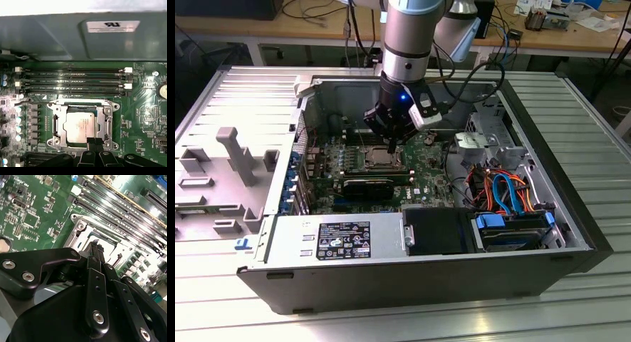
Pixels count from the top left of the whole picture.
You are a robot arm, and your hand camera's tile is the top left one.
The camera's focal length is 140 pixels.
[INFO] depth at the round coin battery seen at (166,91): 18.0 centimeters
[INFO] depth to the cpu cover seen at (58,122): 19.1 centimeters
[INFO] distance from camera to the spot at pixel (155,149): 18.6 centimeters
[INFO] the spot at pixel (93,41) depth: 11.5 centimeters
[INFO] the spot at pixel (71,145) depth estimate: 19.2 centimeters
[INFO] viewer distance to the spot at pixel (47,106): 20.0 centimeters
